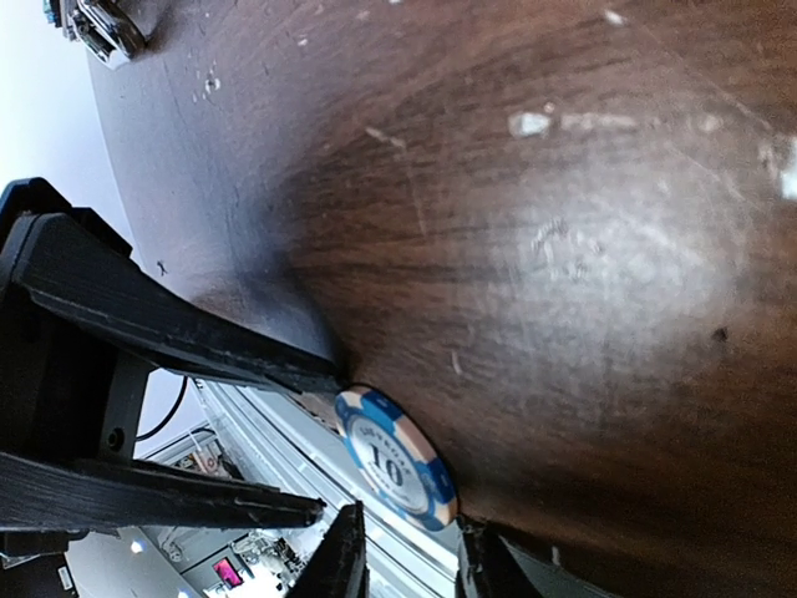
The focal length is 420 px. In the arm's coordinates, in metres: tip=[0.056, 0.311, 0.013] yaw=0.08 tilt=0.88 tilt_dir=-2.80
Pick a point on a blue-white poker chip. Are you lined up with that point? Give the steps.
Blue-white poker chip: pixel (391, 451)
Spot straight below the gripper: (414, 520)
Gap right in the image ≈ -0.007 m
Gap up in the image ≈ 0.022 m
Image right, in the arm's axes = (cos(yaw), sin(yaw)) = (cos(0.08), sin(0.08)) = (0.997, 0.080)
Image up, in the arm's axes = (-sin(yaw), cos(yaw)) = (-0.080, 0.997)
Move = gap right * image right + gap up * image up = -0.007 * (0.997, 0.080) + 0.022 * (-0.080, 0.997) = (-0.009, 0.021) m
New position = tip + move = (0.056, 0.311) + (-0.009, 0.021) = (0.047, 0.332) m
Distance to move = sqrt((-0.009)^2 + 0.021^2) = 0.023 m
Lined up (within 0.02 m)? 0.023 >= 0.02, so no
